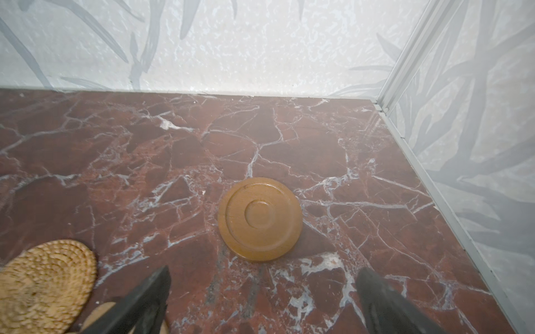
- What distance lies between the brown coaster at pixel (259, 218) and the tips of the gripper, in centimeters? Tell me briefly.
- About 15.0 cm.
